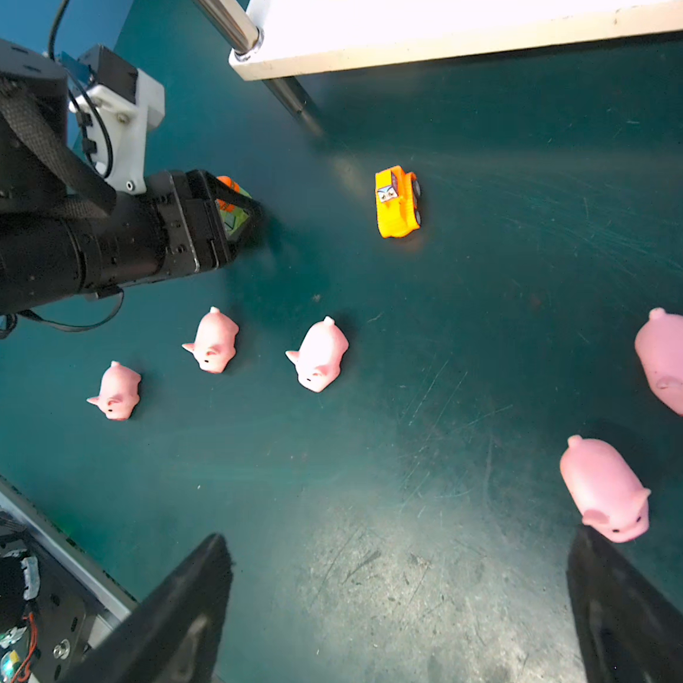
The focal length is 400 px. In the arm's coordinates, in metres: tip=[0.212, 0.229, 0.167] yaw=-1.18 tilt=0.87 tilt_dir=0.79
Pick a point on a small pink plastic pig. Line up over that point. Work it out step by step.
Small pink plastic pig: pixel (611, 497)
Spot straight below the gripper: (496, 501)
Gap right in the picture ≈ 0.058 m
Gap up in the picture ≈ 0.005 m
Picture right, in the arm's axes = (cos(yaw), sin(yaw)) = (cos(-1.18), sin(-1.18)) = (0.381, -0.925)
Picture up, in the arm's axes = (-sin(yaw), cos(yaw)) = (0.925, 0.381)
Move = gap right × picture right + gap up × picture up = 0.058 × (0.381, -0.925) + 0.005 × (0.925, 0.381) = (0.027, -0.052) m
Goal = tip + move = (0.212, 0.229) + (0.027, -0.052) = (0.239, 0.177) m
Length of the move = √(0.027² + (-0.052)²) = 0.059 m
Lined up to begin with (within 0.02 m)? 0.059 ≥ 0.02, so no
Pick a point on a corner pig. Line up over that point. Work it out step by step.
Corner pig: pixel (115, 399)
Spot straight below the gripper: (496, 501)
Gap right in the picture ≈ -0.330 m
Gap up in the picture ≈ 0.073 m
Picture right, in the arm's axes = (cos(yaw), sin(yaw)) = (cos(-1.18), sin(-1.18)) = (0.381, -0.925)
Picture up, in the arm's axes = (-sin(yaw), cos(yaw)) = (0.925, 0.381)
Move = gap right × picture right + gap up × picture up = -0.330 × (0.381, -0.925) + 0.073 × (0.925, 0.381) = (-0.058, 0.333) m
Goal = tip + move = (0.212, 0.229) + (-0.058, 0.333) = (0.154, 0.562) m
Length of the move = √((-0.058)² + 0.333²) = 0.338 m
Lined up to begin with (within 0.02 m)? 0.338 ≥ 0.02, so no
